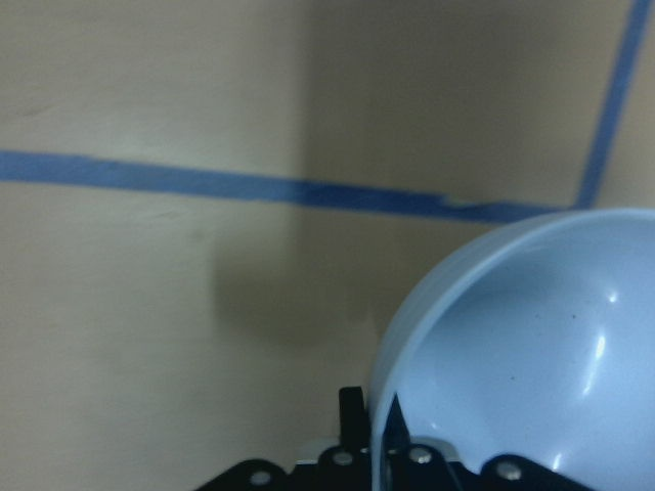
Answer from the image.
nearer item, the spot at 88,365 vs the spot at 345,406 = spot at 345,406
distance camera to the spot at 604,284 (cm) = 17.1
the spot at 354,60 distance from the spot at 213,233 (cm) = 8.8
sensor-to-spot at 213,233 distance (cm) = 18.9
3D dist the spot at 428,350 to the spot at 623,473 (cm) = 8.8
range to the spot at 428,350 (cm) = 18.1
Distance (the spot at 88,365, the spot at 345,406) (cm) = 11.4
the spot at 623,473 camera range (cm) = 18.0
